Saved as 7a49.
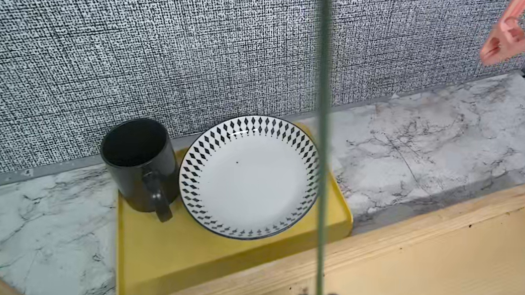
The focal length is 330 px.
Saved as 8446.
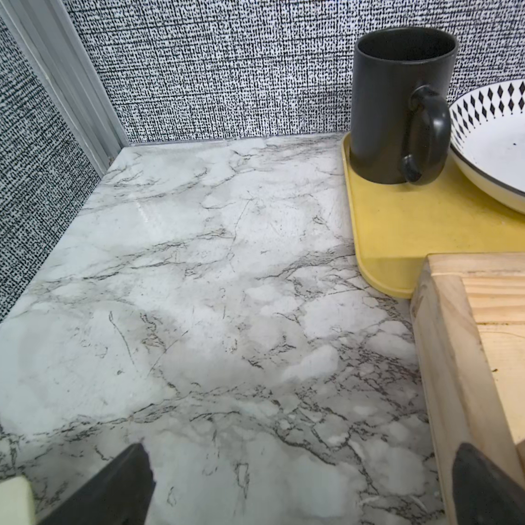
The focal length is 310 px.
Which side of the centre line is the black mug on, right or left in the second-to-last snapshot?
Left.
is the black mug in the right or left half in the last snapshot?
Right.
